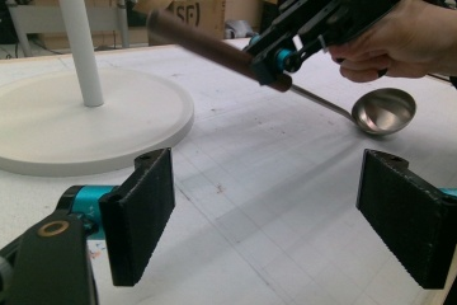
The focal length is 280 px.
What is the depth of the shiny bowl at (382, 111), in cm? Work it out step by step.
True size ≈ 5.7 cm
Opposite edges: (384, 88), (384, 135)
Size in the image = 135 - 88 = 47 px
Distance = focal length × true size / size in the image = 280 × 5.7 / 47 = 34.0 cm
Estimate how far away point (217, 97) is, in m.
0.36
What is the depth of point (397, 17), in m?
0.22
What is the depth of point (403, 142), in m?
0.32
